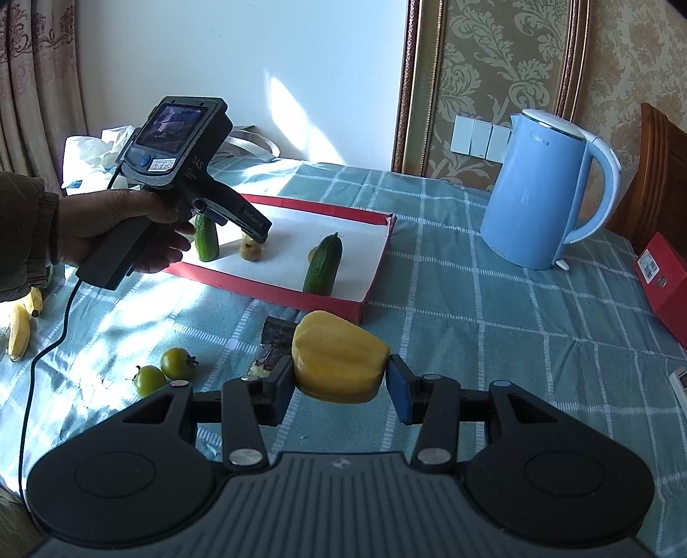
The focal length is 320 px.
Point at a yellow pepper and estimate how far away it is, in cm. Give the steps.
Position in the image: (338, 363)
Edge pixels: (291, 346), (383, 374)
Apparent size = sqrt((383 - 291)**2 + (374 - 346)**2) = 96 px
Actual size ~ 4.0 cm
Depth = focal length * actual size / apparent size = 320 * 4.0 / 96 = 13.3 cm
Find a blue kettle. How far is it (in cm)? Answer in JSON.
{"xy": [545, 189], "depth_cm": 37.5}
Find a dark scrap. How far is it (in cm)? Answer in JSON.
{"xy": [277, 332], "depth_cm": 30.4}
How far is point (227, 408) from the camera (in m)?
0.076
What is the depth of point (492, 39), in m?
0.474
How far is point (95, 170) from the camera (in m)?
0.506
